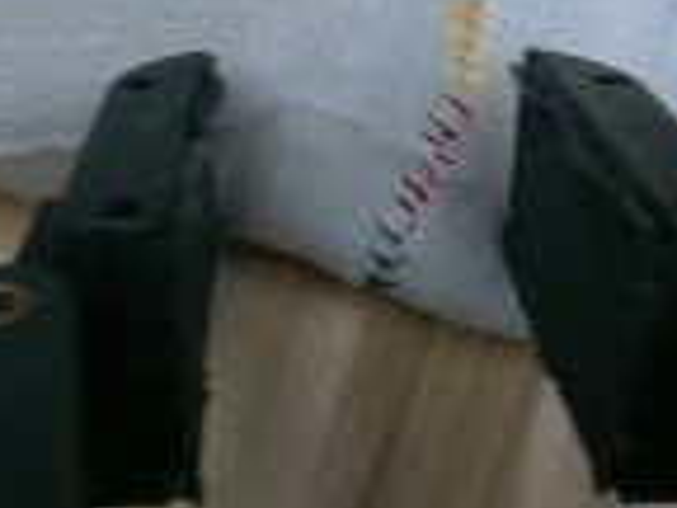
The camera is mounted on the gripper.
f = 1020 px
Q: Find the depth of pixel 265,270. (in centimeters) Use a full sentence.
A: Pixel 265,270 lies at roughly 11.1 centimeters from the camera.
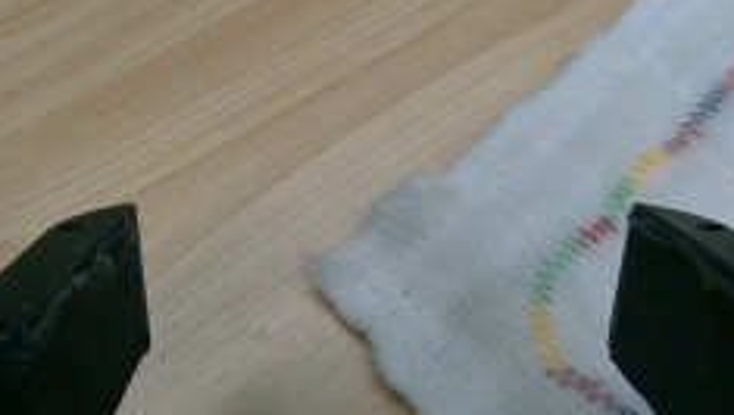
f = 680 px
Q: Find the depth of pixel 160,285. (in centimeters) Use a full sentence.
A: Pixel 160,285 lies at roughly 13.2 centimeters from the camera.
